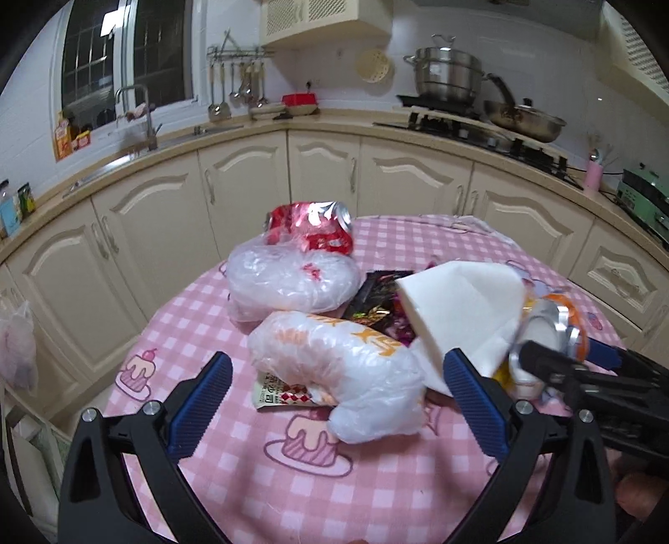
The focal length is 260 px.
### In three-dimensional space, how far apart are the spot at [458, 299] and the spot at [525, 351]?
2.3 in

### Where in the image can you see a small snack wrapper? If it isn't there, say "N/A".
[280, 393]

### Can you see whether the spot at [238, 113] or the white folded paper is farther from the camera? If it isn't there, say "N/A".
the spot at [238, 113]

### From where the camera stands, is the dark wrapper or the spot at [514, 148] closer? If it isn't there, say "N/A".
the dark wrapper

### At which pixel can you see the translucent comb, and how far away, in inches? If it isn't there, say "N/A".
N/A

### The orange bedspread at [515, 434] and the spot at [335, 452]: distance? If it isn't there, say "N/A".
N/A

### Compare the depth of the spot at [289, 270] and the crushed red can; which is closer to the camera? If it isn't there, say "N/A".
the spot at [289, 270]

